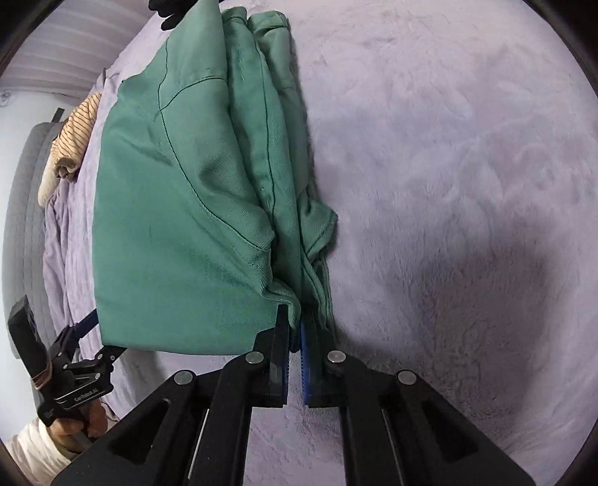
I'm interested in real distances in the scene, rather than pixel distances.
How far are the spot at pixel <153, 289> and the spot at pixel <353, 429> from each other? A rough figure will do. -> 6 inches
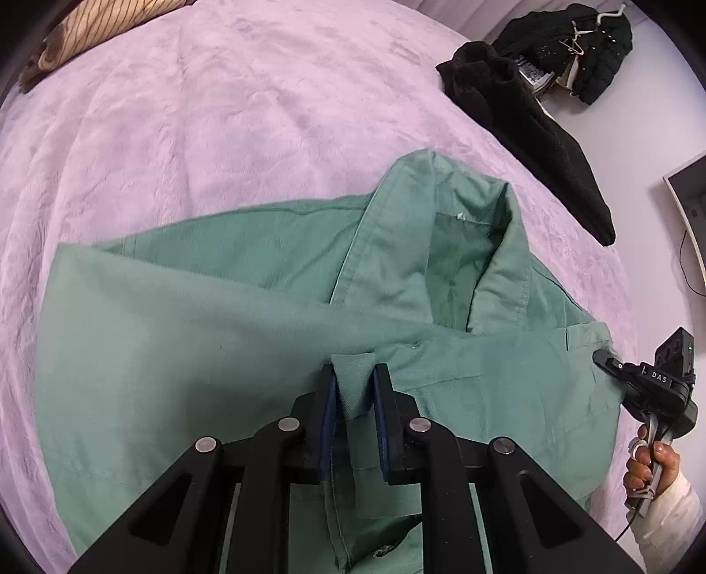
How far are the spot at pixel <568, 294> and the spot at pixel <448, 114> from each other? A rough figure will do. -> 10 inches
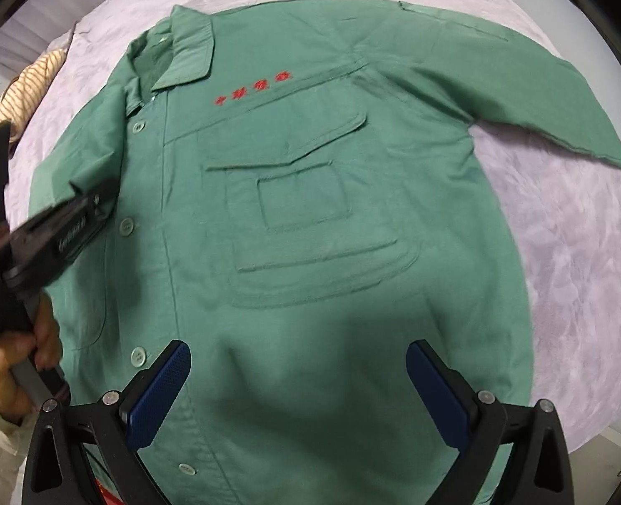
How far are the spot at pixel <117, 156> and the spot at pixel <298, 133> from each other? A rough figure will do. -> 7 inches
